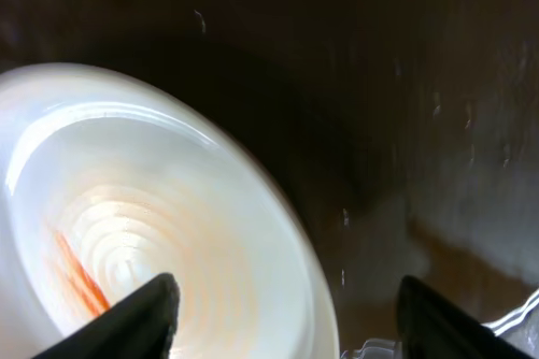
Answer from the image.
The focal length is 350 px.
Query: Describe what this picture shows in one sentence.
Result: A close-up view shows a white dish with an orange-red streak on a dark, shiny surface, with two dark gripper fingertips at the bottom edge.
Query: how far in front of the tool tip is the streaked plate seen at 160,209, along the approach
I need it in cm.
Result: 4.9
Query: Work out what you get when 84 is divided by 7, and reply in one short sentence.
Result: 84 divided by 7 is 12.
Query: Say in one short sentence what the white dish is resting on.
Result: The white dish is on a dark, glossy surface.
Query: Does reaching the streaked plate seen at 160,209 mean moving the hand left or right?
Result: left
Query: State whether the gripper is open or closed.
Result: Open
